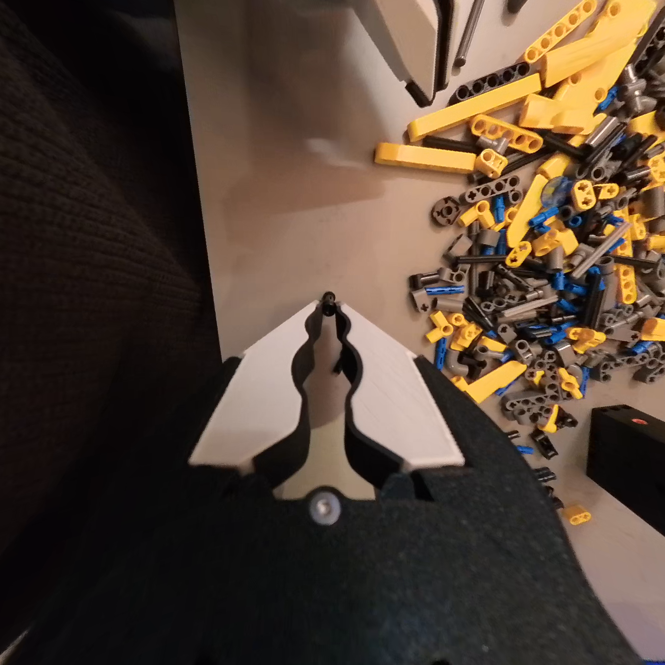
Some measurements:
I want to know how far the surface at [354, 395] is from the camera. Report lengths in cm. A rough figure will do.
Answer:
8
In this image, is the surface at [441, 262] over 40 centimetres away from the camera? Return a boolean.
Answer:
False
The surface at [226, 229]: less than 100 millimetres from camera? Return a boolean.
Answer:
False
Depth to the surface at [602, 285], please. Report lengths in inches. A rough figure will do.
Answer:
6
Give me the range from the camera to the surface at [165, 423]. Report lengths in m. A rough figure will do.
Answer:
0.07
